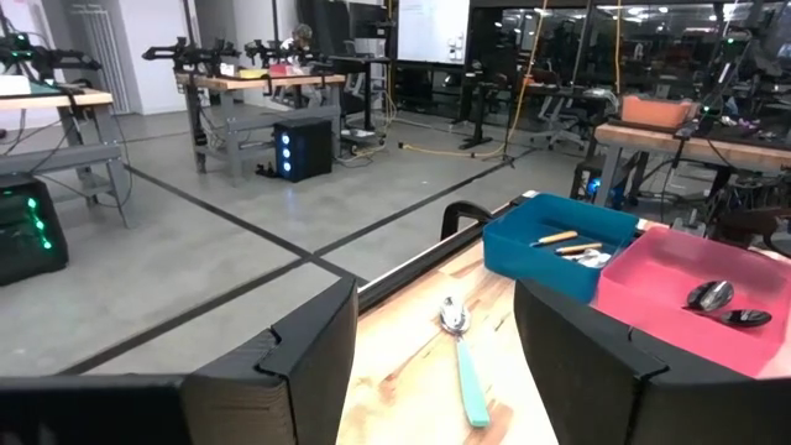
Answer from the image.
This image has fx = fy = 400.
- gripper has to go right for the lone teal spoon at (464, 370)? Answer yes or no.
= yes
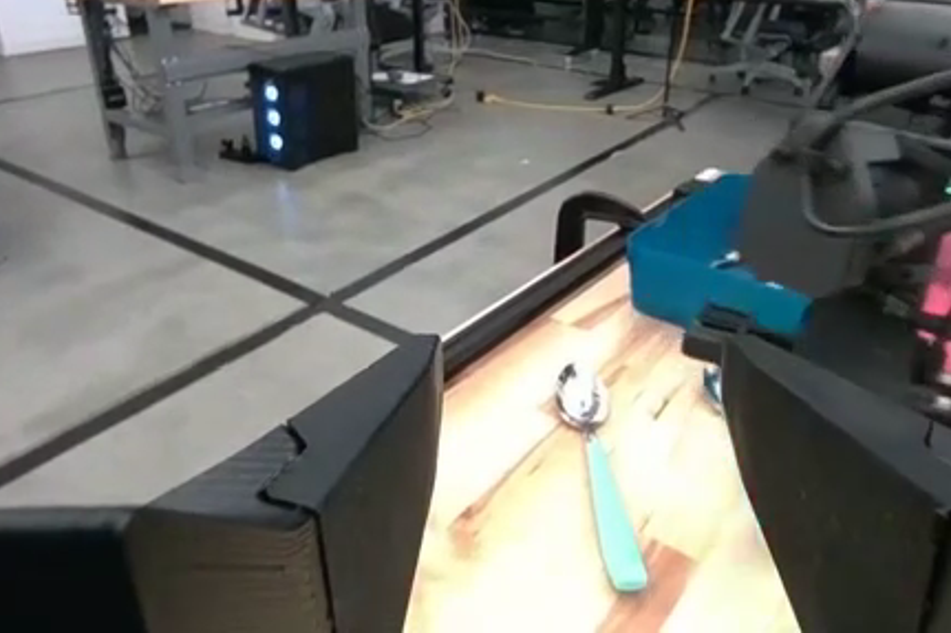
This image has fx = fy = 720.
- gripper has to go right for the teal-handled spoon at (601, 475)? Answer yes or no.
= yes
